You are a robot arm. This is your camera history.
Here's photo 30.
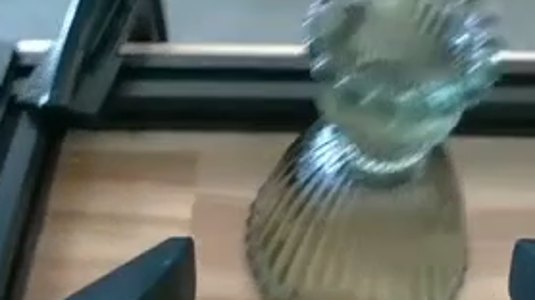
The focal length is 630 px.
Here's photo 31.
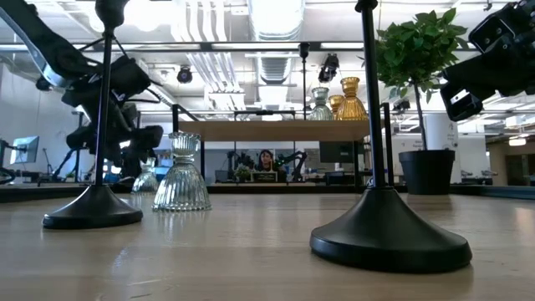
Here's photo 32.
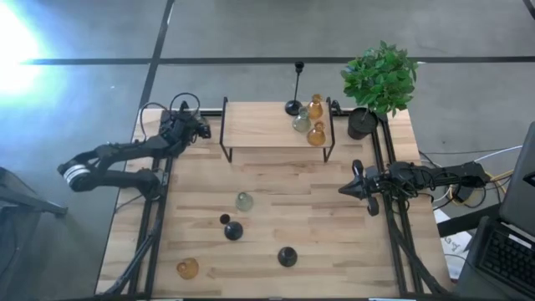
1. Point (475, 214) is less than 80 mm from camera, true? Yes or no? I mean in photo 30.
no
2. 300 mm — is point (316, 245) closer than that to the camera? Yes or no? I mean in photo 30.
yes
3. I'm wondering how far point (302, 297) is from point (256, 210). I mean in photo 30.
roughly 29 mm
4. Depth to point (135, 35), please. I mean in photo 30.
roughly 239 mm
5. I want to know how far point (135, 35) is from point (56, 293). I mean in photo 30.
roughly 102 mm
